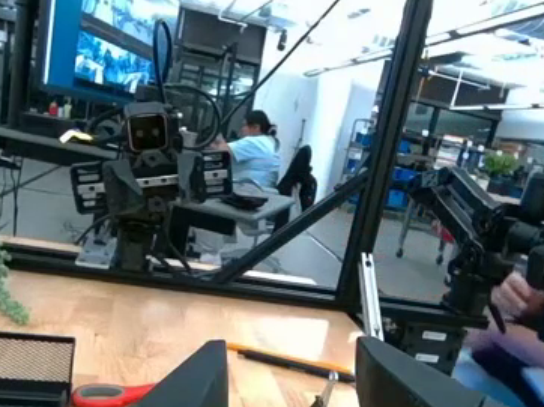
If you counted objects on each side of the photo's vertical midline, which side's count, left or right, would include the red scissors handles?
left
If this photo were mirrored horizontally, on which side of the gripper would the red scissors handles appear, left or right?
right
